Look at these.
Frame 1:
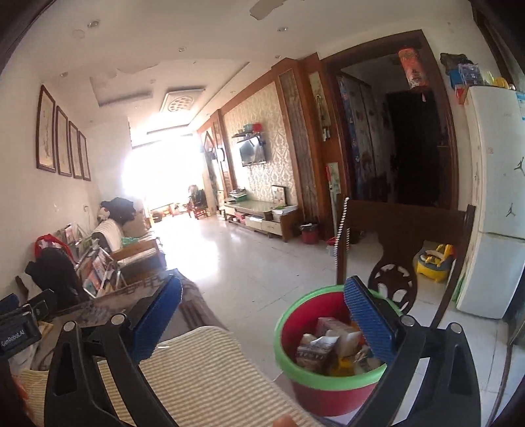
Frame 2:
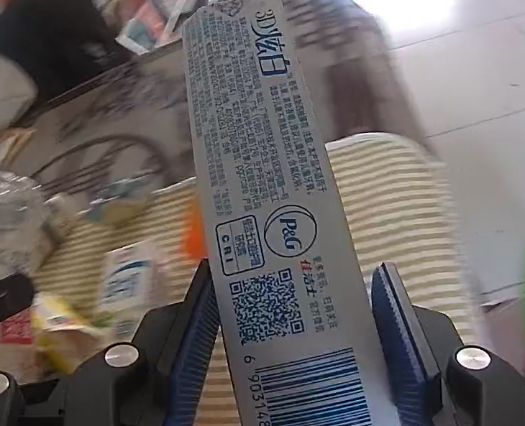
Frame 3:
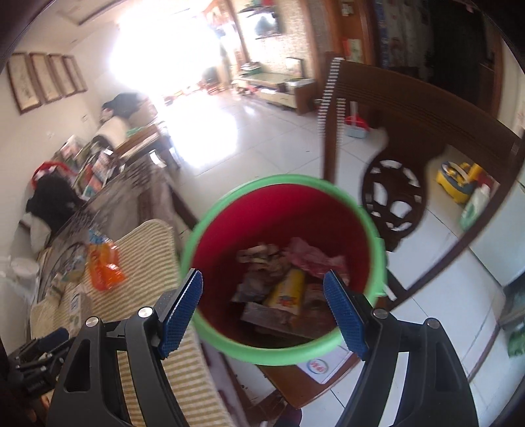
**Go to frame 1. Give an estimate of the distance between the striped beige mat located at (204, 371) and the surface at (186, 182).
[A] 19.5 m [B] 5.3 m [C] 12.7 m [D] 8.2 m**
B

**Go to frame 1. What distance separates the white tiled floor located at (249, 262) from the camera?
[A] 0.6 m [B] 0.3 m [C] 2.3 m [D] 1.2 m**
C

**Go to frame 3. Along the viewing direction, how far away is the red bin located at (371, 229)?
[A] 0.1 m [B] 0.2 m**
B

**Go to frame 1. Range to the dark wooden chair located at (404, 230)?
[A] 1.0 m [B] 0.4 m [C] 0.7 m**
B

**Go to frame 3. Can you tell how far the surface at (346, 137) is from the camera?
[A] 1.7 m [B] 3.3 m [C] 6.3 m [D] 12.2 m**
A

